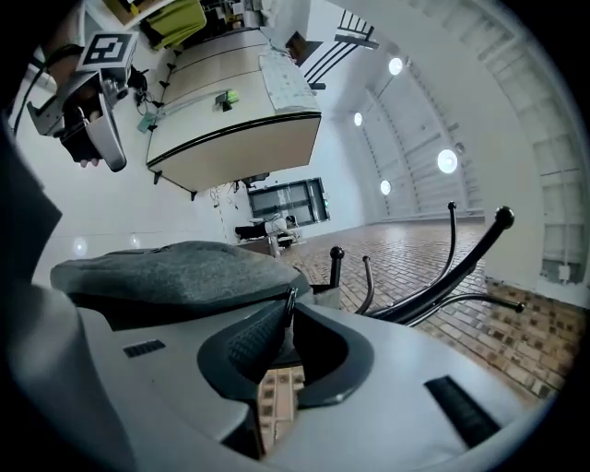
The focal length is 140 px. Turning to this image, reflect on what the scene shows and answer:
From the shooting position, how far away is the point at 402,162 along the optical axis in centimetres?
361.2

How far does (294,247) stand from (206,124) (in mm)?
2976

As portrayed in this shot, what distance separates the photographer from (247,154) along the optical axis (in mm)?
1316

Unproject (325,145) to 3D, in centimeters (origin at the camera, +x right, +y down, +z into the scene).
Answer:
(129.5, -344.7, 481.9)

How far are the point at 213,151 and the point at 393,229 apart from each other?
3.713 meters

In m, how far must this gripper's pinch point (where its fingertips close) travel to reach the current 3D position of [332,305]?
0.093

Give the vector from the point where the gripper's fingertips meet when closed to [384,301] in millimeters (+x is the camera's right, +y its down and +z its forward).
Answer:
(567, 362, 600)

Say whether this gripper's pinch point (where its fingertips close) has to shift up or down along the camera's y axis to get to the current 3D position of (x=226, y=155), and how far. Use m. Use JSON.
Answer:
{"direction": "up", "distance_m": 0.853}

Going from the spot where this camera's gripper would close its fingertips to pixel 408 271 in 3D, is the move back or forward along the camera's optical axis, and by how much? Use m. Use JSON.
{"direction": "forward", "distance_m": 0.835}

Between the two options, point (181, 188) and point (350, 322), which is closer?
point (350, 322)

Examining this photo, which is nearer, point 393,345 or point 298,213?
point 393,345

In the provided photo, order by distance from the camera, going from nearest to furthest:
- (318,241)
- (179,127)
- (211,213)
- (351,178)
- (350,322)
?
(350,322) < (179,127) < (211,213) < (318,241) < (351,178)

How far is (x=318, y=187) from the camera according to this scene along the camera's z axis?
4983 mm

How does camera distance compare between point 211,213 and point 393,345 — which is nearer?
point 393,345

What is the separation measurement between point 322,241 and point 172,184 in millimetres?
3296

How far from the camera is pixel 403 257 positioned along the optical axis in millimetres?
1237

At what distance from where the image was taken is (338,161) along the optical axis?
16.019 feet

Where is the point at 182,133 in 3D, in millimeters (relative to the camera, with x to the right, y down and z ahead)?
(-1033, -941, 925)

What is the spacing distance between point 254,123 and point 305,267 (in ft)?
5.435

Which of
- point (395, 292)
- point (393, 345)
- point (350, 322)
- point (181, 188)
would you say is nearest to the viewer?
point (393, 345)

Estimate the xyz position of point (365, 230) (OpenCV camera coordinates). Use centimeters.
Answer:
(203.2, -7.5, 362.2)

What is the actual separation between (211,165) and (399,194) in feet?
18.137

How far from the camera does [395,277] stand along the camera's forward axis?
939mm

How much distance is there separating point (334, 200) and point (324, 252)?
318.2 centimetres

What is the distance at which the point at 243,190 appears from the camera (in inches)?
176.49

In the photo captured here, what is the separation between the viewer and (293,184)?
4.945m

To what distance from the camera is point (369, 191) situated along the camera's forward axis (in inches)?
196.34
